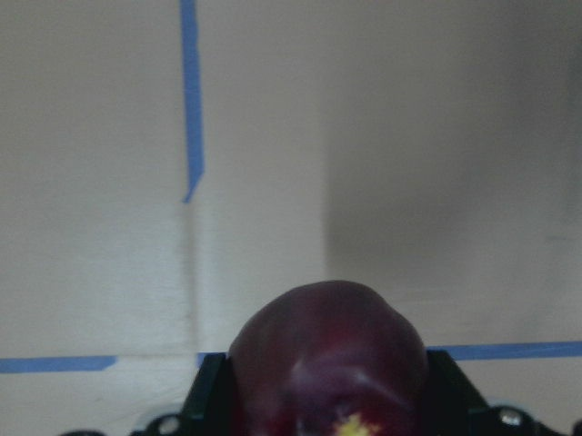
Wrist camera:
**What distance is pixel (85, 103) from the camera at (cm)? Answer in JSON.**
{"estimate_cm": 24.8}

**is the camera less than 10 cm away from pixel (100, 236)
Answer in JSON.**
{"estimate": false}

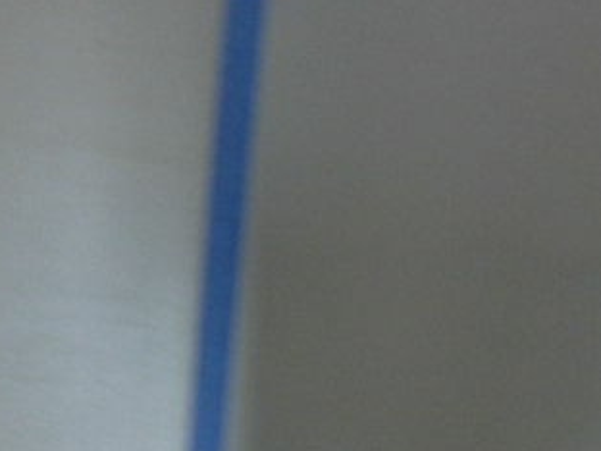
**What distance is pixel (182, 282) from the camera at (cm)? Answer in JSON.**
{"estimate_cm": 24.7}

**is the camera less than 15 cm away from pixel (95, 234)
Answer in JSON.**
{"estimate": false}

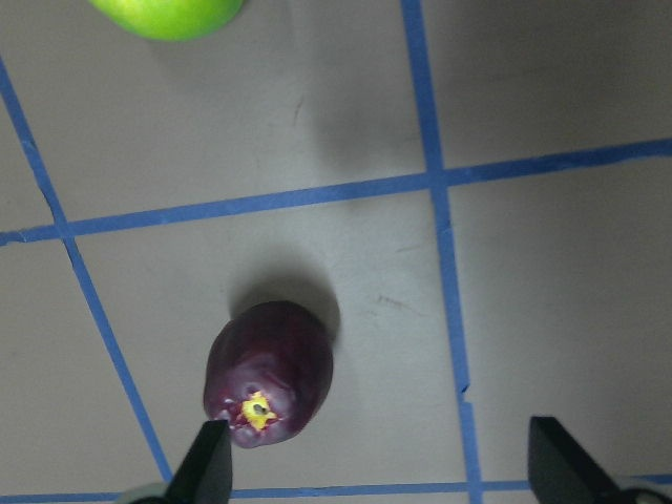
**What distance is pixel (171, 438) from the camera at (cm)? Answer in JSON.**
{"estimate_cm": 37.7}

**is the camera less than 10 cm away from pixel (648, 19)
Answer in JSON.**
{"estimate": false}

